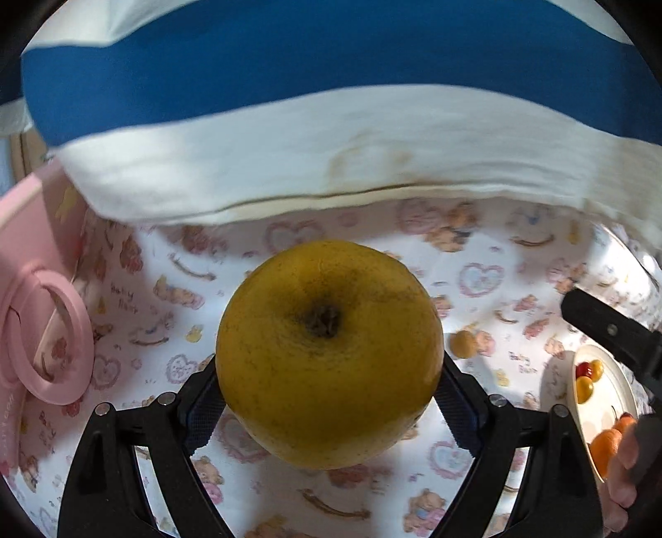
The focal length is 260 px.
- Would you say the spot at (x=438, y=280) or the spot at (x=454, y=419) is farther from the camera?
(A) the spot at (x=454, y=419) (B) the spot at (x=438, y=280)
- (B) the spot at (x=438, y=280)
- Would you say the spot at (x=365, y=66) or the spot at (x=200, y=457) is farther from the camera?
(A) the spot at (x=365, y=66) (B) the spot at (x=200, y=457)
- (B) the spot at (x=200, y=457)
- Work out how far the spot at (x=306, y=102) is from the camera's viewpoint.
(A) 6.9 cm (B) 3.7 cm
- (A) 6.9 cm
- How far does the camera sit from the spot at (x=370, y=444)?
(A) 9.8 cm (B) 6.7 cm (C) 4.6 cm
- (B) 6.7 cm
